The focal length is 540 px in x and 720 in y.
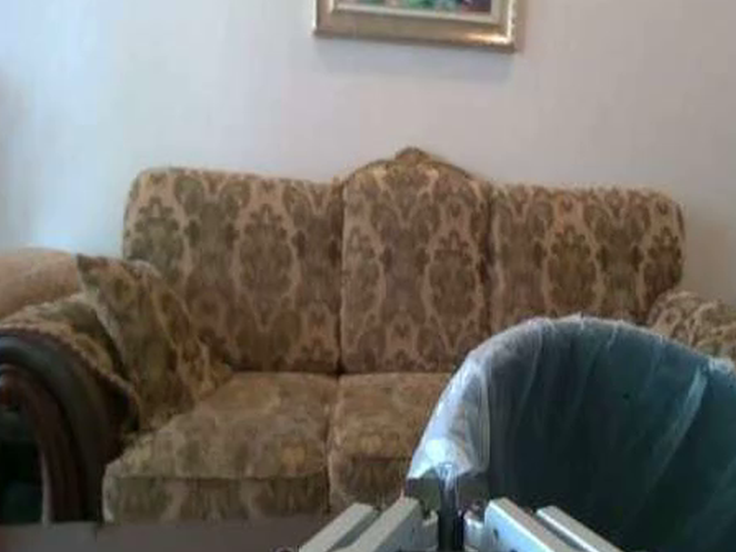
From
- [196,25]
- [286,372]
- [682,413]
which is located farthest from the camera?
[196,25]

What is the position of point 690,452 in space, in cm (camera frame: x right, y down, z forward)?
(17.8, 7.3, 27.3)

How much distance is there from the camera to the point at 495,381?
0.886 ft

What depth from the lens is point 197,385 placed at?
158.1cm

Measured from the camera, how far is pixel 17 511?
1406 millimetres

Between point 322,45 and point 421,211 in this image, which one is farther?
point 322,45

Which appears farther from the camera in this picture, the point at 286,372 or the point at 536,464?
the point at 286,372

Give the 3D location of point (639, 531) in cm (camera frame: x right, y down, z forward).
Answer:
(15.2, 10.7, 27.8)

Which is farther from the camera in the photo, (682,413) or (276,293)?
(276,293)

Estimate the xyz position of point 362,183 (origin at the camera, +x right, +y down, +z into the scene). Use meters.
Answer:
(-0.017, -0.251, 1.949)

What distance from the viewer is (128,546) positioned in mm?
854

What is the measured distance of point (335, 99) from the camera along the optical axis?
2170 millimetres

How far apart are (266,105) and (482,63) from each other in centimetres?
87.3

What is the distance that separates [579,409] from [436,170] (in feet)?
5.67

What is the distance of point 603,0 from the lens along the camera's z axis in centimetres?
215.3

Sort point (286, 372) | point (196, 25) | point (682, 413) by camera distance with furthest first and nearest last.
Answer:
point (196, 25)
point (286, 372)
point (682, 413)

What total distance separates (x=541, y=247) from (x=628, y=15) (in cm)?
90.4

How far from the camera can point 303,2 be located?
7.011 feet

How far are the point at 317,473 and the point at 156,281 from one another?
66.0 centimetres

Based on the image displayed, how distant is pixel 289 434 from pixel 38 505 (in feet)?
2.08

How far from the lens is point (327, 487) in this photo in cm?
129.2

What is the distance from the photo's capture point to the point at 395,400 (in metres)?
1.54

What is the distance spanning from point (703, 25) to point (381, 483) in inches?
80.30
